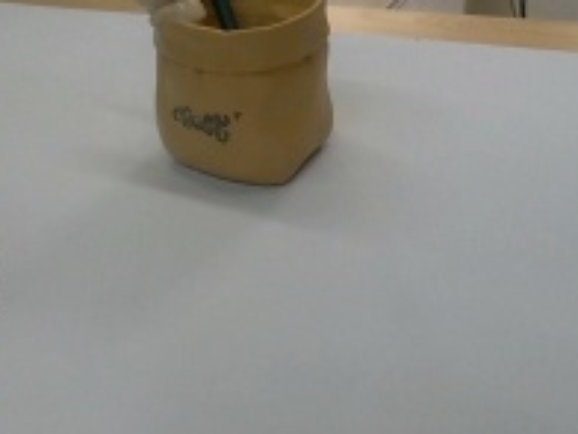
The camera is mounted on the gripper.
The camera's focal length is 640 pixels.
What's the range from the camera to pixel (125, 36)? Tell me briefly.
I'd say 473 mm.
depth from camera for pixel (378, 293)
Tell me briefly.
Maybe 235 mm.
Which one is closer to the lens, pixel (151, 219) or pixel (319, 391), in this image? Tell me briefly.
Pixel (319, 391) is in front.
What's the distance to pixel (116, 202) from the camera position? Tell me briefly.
The depth is 296 mm.
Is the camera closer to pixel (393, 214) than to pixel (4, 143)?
Yes
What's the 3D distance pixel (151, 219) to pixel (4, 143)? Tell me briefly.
131 mm
